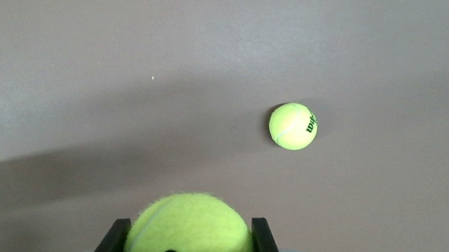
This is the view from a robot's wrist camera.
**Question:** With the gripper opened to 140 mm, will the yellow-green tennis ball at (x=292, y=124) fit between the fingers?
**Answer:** Yes.

